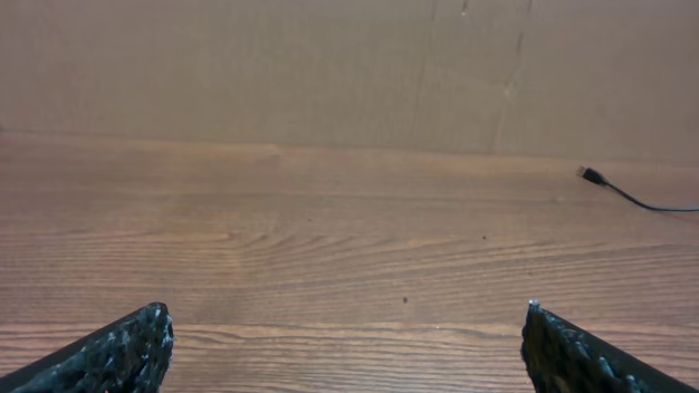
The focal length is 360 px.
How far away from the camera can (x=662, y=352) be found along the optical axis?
0.981ft

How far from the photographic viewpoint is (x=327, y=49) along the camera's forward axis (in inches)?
21.73

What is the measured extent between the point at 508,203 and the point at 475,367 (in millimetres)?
281

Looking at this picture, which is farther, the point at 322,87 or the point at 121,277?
the point at 322,87

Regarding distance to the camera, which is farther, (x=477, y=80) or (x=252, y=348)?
(x=477, y=80)

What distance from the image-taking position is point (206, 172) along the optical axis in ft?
1.688

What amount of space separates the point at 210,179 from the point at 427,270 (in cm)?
31.6

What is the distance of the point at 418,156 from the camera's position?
613 mm

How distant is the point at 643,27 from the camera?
1.822ft

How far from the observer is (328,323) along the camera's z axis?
30.2 centimetres

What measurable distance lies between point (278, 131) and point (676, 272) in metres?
0.559

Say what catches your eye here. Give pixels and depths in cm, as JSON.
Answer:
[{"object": "brown cardboard wall", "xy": [328, 61], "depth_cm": 56.1}, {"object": "plug", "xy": [593, 174], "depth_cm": 57.4}]

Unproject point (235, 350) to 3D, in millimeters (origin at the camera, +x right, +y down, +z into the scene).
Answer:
(-87, 116, 275)

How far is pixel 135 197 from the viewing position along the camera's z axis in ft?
1.468

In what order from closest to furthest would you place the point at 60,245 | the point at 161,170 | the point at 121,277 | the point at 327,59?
the point at 121,277, the point at 60,245, the point at 161,170, the point at 327,59

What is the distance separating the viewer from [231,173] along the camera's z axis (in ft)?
1.694

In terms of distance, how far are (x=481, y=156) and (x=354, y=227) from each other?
324 millimetres

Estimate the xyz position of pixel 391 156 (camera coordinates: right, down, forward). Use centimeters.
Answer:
(7.0, -6.6, 60.6)
